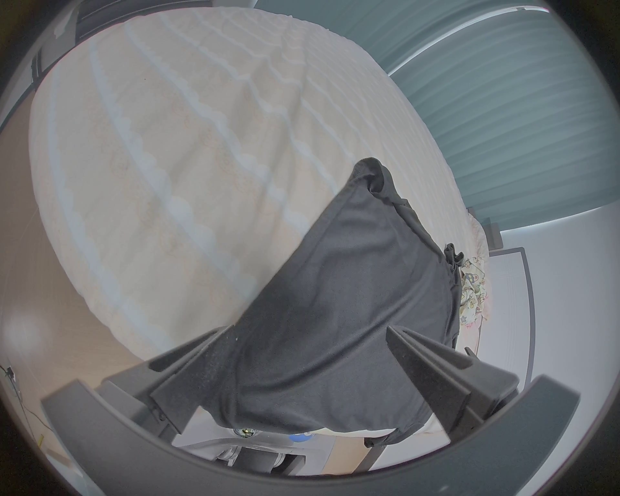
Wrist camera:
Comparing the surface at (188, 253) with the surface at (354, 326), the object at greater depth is the surface at (354, 326).
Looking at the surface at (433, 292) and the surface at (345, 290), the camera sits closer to the surface at (345, 290).
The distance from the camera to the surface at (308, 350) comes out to 5.5 in.
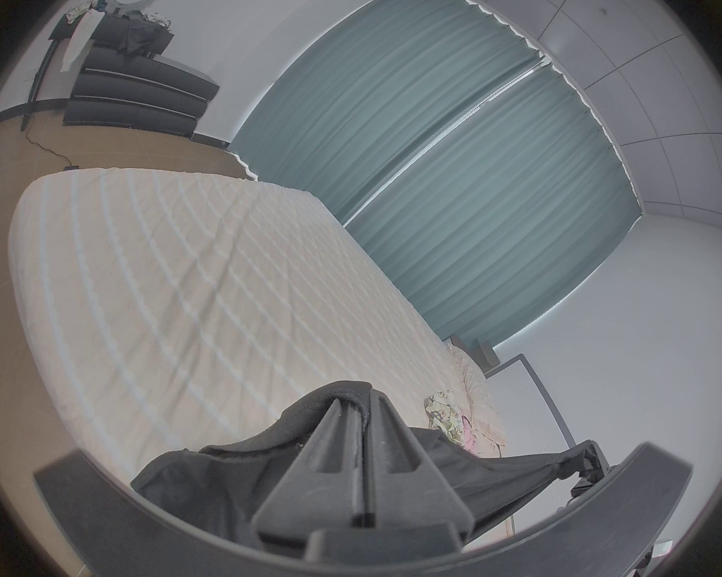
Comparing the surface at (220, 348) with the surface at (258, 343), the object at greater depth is the surface at (258, 343).
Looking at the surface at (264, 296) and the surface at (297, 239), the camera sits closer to the surface at (264, 296).
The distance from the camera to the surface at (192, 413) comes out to 8.5 in.
